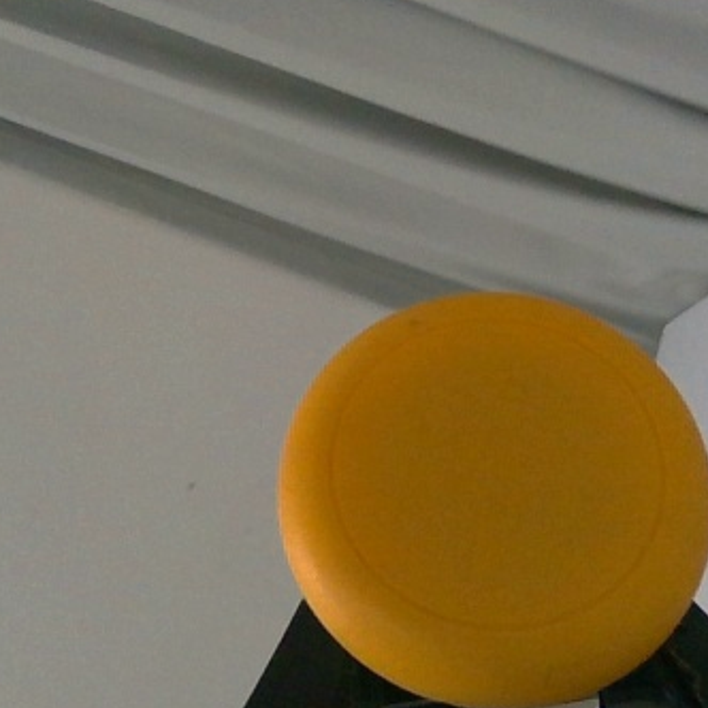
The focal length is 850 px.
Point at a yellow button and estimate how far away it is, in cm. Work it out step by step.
Location: (495, 480)
Endpoints: (495, 295), (495, 706)
Size in the image = 706 - 295 = 411 px
Physical size ≈ 3.5 cm
Distance = focal length * physical size / size in the image = 850 * 3.5 / 411 = 7.2 cm
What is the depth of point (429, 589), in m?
0.067
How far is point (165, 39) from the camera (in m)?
0.620
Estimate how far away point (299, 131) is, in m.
0.696
